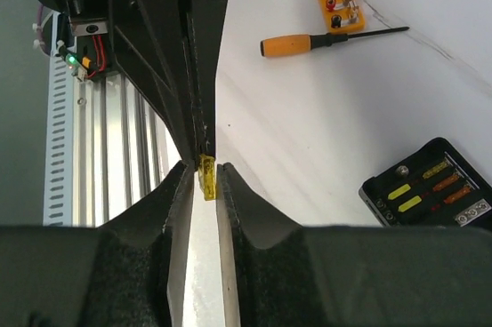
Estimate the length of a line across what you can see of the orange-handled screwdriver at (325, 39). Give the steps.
Actual size ~ 15.9 cm
Opposite edges: (261, 49), (408, 28)
Size in pixels = sqrt((408 - 261)**2 + (49 - 28)**2) = 148 px
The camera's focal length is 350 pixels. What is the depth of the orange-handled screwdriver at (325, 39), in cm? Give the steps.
Distance = focal length * actual size / size in pixels = 350 * 15.9 / 148 = 37.6 cm
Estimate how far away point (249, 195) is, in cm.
10.3
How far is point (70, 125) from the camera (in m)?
0.456
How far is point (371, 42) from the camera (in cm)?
38.1
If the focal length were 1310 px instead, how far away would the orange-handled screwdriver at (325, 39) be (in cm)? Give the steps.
Distance = focal length * actual size / size in pixels = 1310 * 15.9 / 148 = 140.7 cm
